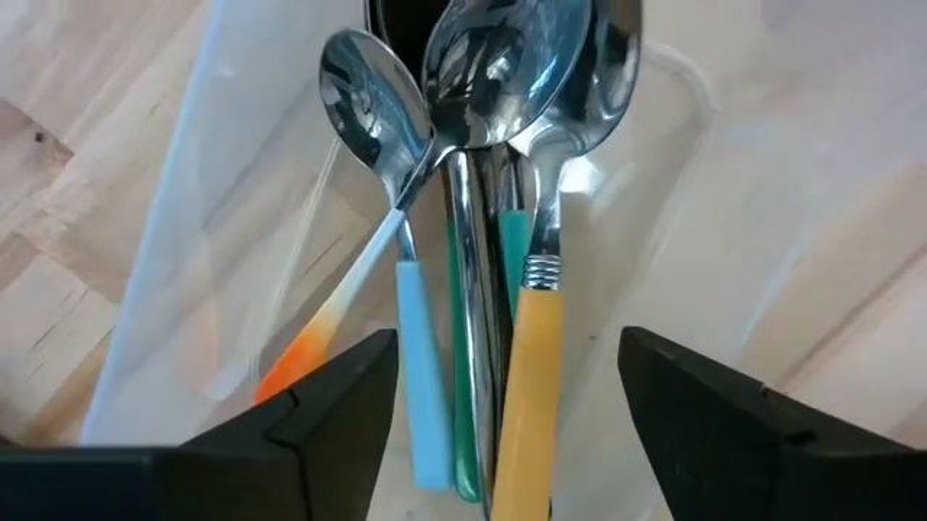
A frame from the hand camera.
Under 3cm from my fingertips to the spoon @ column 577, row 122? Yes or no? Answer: No
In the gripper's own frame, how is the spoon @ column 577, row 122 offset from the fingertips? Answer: Right 1.9cm, up 4.8cm and forward 3.6cm
